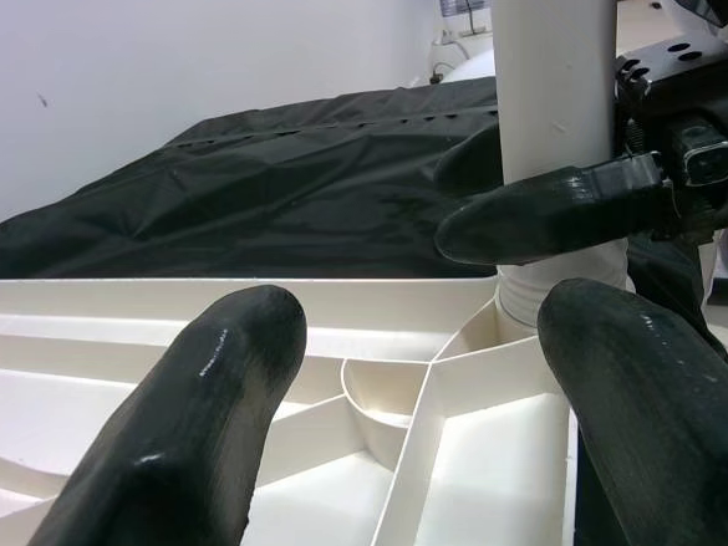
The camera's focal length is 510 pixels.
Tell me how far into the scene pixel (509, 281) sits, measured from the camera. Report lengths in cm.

19.0 centimeters

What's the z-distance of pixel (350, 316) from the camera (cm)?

23.1 centimeters

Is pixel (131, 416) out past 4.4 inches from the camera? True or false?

False

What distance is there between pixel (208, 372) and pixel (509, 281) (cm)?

14.4 centimeters

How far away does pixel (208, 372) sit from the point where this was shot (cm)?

6.7 centimeters

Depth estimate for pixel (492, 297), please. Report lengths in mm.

204 millimeters

